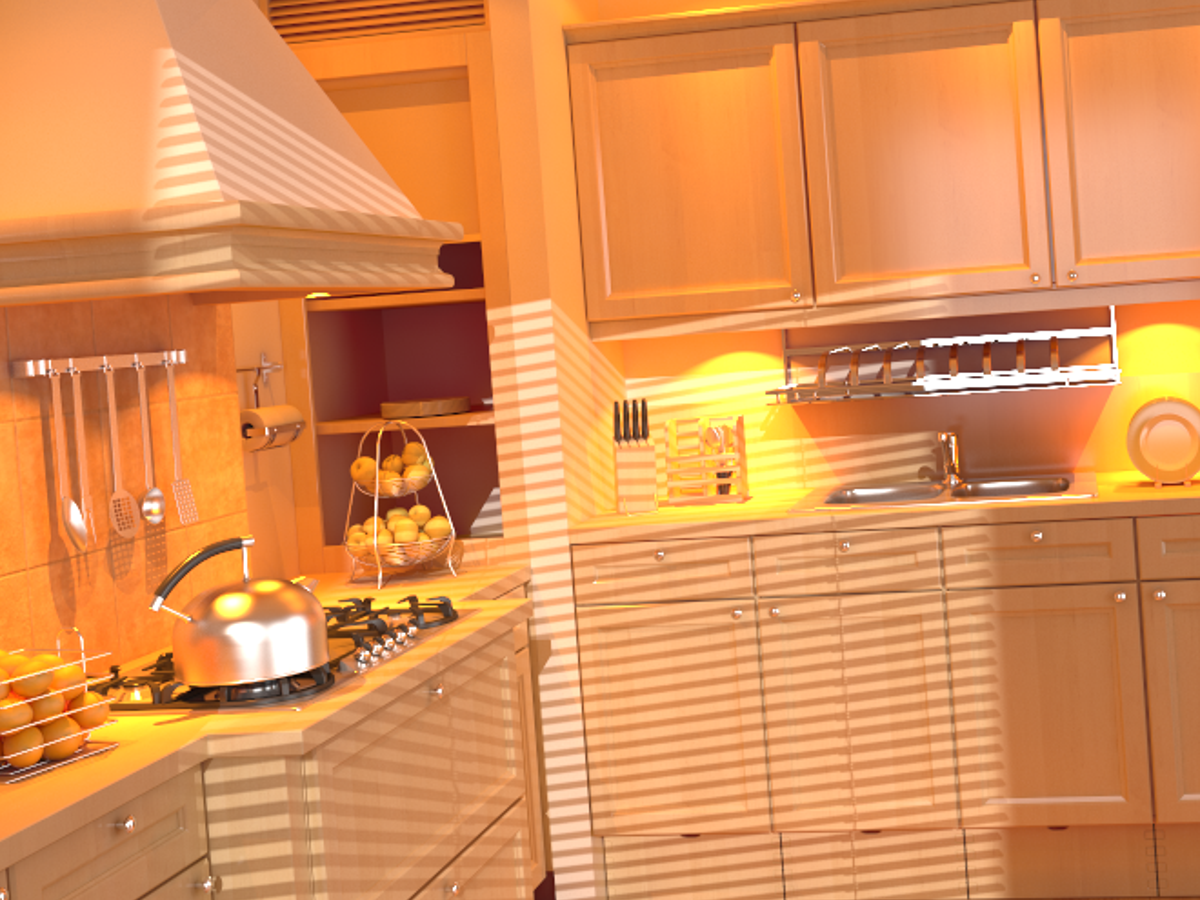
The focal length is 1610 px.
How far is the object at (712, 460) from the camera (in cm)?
428.2
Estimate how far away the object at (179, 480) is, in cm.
316.0
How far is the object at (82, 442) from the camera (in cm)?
286.2
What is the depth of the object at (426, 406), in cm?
411.8
